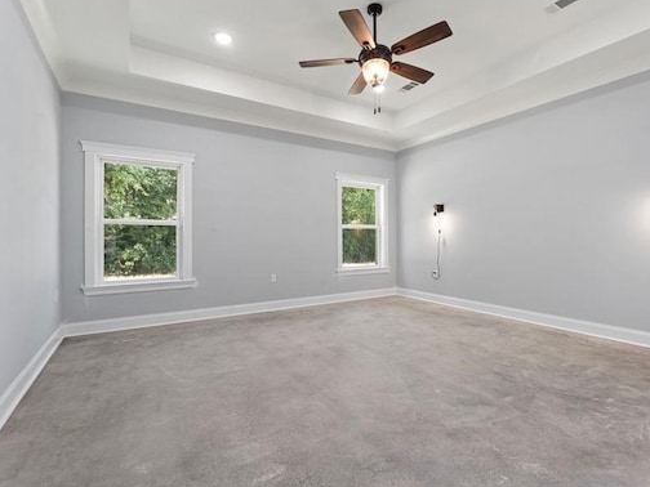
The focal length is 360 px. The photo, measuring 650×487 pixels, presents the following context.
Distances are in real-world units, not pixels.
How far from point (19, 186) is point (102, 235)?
73.4 inches

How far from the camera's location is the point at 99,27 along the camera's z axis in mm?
3323

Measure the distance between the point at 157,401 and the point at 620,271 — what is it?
461 cm

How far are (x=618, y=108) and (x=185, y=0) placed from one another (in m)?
4.56

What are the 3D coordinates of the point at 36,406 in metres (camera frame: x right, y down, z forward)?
(-1.92, 1.09, 2.55)

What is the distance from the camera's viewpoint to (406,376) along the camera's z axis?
2.86m

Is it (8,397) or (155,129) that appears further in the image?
(155,129)

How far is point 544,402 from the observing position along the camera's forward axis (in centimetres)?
234

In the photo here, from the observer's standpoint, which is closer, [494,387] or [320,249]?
[494,387]

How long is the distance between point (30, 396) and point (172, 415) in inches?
46.5

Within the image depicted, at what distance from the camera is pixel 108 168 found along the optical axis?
4678 mm

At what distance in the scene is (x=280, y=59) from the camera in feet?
14.1

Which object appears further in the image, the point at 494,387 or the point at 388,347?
the point at 388,347

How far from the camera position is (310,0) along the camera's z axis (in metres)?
3.19

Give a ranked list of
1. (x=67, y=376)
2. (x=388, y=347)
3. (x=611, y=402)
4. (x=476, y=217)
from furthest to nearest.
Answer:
(x=476, y=217), (x=388, y=347), (x=67, y=376), (x=611, y=402)

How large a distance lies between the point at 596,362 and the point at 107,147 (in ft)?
18.9

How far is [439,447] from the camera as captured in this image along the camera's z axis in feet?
6.20

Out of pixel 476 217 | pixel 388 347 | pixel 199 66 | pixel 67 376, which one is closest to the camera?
pixel 67 376

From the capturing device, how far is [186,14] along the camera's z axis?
3.48m

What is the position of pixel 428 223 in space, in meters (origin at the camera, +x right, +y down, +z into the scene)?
(1.87, -0.36, 6.21)

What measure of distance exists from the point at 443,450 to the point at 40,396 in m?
2.78

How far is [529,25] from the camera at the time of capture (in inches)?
135

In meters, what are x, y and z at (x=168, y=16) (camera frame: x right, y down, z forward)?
(-1.49, -2.20, 3.51)
